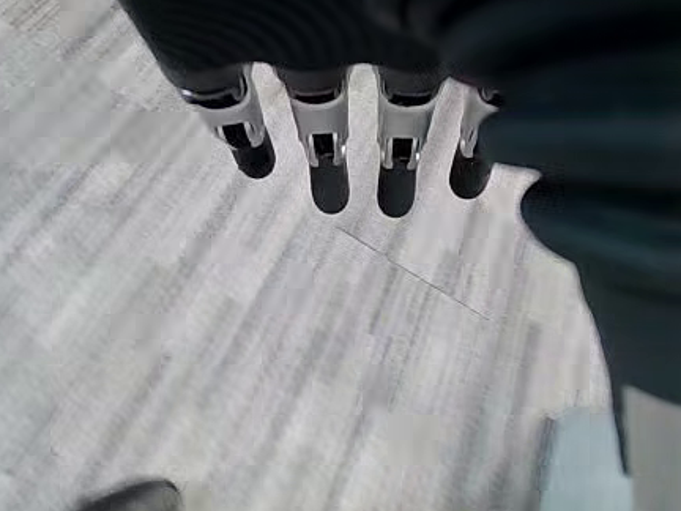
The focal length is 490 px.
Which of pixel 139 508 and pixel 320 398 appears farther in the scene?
pixel 320 398

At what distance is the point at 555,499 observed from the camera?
641 millimetres

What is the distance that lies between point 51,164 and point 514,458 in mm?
704

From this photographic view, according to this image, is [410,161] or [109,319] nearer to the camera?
[410,161]

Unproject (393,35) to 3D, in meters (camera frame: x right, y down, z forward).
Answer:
(0.008, -0.033, 0.074)

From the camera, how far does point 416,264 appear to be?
2.396 feet

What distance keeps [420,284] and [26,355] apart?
0.48m

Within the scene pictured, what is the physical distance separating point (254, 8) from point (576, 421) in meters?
0.76

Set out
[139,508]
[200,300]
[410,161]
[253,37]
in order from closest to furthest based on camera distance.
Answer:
1. [253,37]
2. [410,161]
3. [139,508]
4. [200,300]

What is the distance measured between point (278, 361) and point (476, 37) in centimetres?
57.4

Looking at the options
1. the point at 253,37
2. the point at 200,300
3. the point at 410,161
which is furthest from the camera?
the point at 200,300

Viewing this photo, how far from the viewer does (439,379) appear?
26.57 inches

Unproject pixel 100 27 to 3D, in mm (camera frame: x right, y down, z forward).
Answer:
(-315, -300, 681)

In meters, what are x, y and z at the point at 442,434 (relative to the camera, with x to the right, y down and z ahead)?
(0.137, 0.240, 0.647)

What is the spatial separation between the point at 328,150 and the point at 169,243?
495 mm

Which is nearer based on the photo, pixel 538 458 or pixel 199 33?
pixel 199 33

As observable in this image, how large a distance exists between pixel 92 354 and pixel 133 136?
0.27m

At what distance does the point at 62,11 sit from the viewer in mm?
670

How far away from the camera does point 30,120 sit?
0.61m

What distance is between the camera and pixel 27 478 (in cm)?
48.4

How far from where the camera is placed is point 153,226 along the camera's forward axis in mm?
610

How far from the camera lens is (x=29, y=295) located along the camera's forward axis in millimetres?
542

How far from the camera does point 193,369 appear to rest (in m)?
0.57
